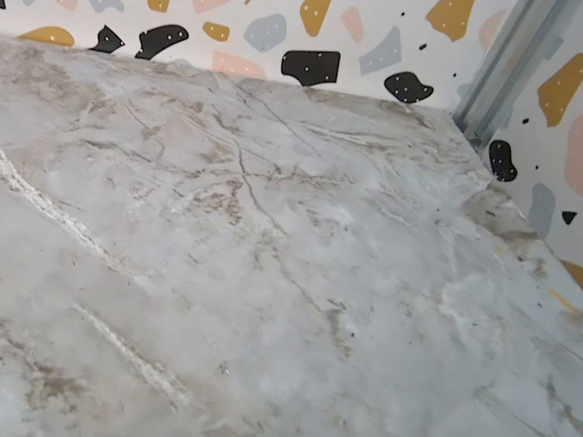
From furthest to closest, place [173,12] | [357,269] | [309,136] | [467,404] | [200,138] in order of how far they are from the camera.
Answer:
[173,12] → [309,136] → [200,138] → [357,269] → [467,404]

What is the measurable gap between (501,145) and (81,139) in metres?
0.411

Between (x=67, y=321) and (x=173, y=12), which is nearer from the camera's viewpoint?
(x=67, y=321)

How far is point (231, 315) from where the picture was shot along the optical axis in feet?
0.802

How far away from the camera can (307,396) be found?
8.89 inches

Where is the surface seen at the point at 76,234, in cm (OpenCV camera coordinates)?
(-11.6, 0.8, 24.5)

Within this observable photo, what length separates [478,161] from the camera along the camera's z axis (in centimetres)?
45.5

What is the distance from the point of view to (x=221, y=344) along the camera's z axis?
0.752 ft

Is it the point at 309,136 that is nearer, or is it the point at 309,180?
the point at 309,180

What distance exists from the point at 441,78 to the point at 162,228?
369mm

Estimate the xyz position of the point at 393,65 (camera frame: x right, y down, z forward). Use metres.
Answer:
(0.090, -0.139, 0.527)

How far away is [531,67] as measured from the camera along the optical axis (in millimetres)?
526

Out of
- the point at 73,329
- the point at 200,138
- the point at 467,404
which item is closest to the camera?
the point at 73,329

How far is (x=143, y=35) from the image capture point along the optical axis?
45.2cm

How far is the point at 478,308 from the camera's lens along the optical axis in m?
0.314

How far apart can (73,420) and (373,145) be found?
316mm

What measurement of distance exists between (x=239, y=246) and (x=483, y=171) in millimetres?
239

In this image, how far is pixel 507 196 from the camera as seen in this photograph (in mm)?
424

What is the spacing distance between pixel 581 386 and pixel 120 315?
0.230 metres

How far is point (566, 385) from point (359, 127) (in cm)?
22.6

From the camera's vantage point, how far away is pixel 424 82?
0.545 m

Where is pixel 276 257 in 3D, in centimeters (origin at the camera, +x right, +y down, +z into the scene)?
(-1.1, 2.1, 28.8)

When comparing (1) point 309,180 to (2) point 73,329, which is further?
(1) point 309,180
